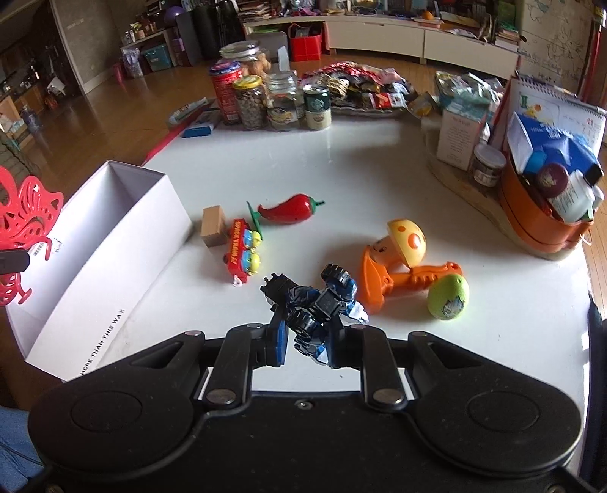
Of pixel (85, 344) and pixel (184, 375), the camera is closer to pixel (184, 375).
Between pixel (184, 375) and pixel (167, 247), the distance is 382mm.
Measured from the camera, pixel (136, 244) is 341mm away.
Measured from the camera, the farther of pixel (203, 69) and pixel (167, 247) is pixel (203, 69).
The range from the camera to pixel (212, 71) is 544mm.
